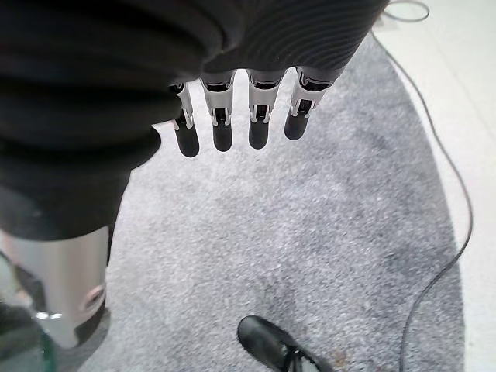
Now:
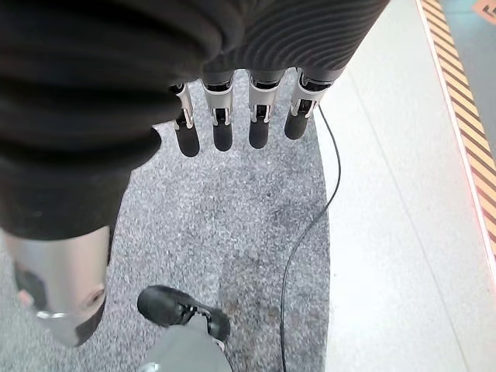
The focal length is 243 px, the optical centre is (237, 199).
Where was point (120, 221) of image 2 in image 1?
[223, 245]
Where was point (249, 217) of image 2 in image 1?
[357, 258]
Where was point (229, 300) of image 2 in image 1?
[336, 350]
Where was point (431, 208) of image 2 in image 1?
out of view
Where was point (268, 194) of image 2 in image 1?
[380, 235]
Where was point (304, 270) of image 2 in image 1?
[430, 332]
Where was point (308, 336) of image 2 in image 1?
out of view
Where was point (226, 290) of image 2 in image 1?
[332, 337]
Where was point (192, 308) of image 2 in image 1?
[298, 351]
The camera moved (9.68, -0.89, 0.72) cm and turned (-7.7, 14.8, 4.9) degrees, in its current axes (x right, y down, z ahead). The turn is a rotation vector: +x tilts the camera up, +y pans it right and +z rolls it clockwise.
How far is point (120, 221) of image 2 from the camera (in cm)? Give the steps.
Match in image 1: (223, 245)
Lens distortion: small
With the camera's turn undone = (223, 245) rotated by (7.7, -14.8, -4.9) degrees = (161, 217)
Parallax in x = 161 − 120 = 41 px
Pixels from centre = 161 − 237 = -76 px
Depth = (focal length × move right − pixels from centre × move ahead) ÷ parallax = (243 × 9.68 − (-76) × 0.72) ÷ 41 = (2352.24 − (-54.72)) ÷ 41 = 2406.96 ÷ 41 = 58.7 cm
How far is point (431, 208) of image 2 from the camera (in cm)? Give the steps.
Match in image 1: out of view, so can't triangulate
Depth by eye ≈ 66.3 cm
